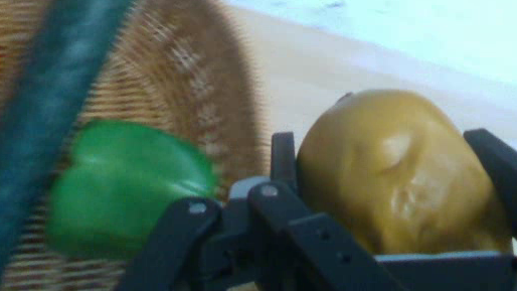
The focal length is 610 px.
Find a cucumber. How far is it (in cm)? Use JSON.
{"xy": [59, 77], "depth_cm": 29.1}
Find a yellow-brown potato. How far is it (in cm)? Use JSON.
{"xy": [402, 174], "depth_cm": 14.3}
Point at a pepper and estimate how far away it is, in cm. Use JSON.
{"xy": [125, 184], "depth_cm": 30.3}
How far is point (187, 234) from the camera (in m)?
0.120
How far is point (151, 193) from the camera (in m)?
0.304
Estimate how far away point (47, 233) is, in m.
0.298
